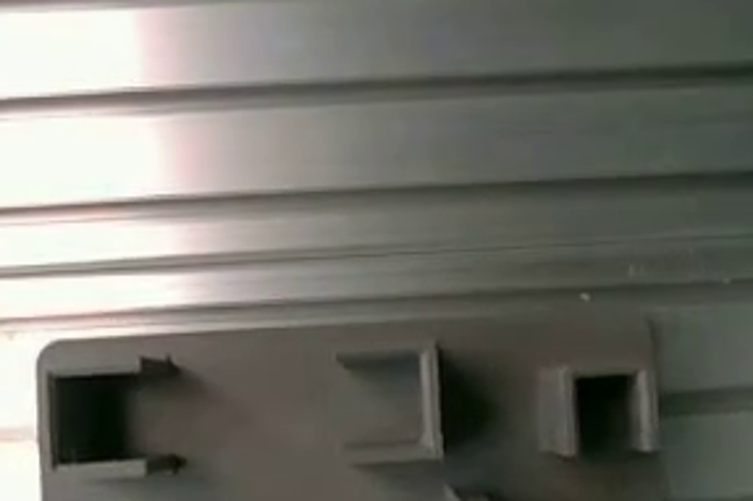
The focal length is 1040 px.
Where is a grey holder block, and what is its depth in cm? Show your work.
Pixel: (599, 413)
Endpoints: (539, 411), (657, 411)
Size in the image = 657 - 539 = 118 px
Physical size ~ 4.0 cm
Distance from the camera = focal length * physical size / size in the image = 1040 * 4.0 / 118 = 35.3 cm
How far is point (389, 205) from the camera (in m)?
0.37
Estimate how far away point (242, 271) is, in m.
0.37
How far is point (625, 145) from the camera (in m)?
0.38
